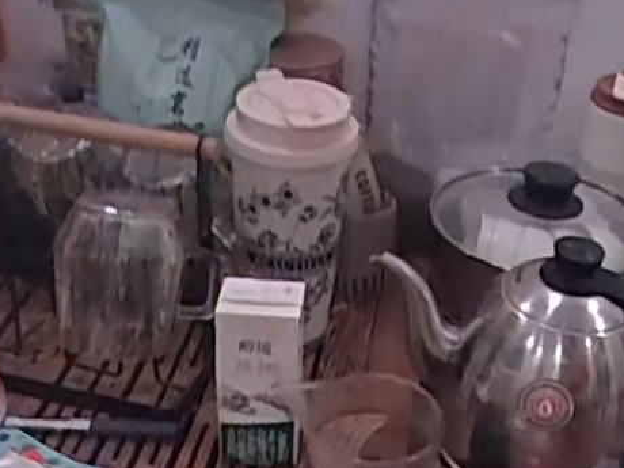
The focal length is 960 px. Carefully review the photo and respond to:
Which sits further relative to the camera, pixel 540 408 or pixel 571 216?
pixel 571 216

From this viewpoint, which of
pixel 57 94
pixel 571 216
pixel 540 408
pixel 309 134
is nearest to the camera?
pixel 540 408

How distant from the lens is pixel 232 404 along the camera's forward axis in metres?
0.58

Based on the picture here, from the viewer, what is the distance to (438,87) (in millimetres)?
763

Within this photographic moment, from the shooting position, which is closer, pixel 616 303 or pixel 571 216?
pixel 616 303

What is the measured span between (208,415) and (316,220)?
0.15 metres

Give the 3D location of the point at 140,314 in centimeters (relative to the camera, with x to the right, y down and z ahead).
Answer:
(-10.6, 5.0, 59.4)

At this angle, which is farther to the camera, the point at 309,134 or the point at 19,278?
the point at 19,278

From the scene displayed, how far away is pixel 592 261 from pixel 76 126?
327 mm

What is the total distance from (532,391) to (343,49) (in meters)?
0.34

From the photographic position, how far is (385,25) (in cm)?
71.6

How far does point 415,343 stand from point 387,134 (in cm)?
25.9

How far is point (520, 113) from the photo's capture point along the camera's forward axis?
0.80 meters

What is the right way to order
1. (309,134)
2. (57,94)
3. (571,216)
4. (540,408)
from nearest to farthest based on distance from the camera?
(540,408)
(309,134)
(571,216)
(57,94)

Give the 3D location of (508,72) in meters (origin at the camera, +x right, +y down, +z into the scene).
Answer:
(0.154, -0.126, 0.754)

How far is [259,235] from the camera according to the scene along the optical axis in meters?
0.64

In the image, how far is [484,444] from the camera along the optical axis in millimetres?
592

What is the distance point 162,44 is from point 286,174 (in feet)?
0.52

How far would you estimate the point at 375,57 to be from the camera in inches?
28.84

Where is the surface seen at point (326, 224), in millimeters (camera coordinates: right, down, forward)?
(10, -6, 639)

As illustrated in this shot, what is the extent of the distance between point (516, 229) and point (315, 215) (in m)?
0.17

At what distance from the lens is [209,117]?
0.68m

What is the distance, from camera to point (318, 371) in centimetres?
69.9
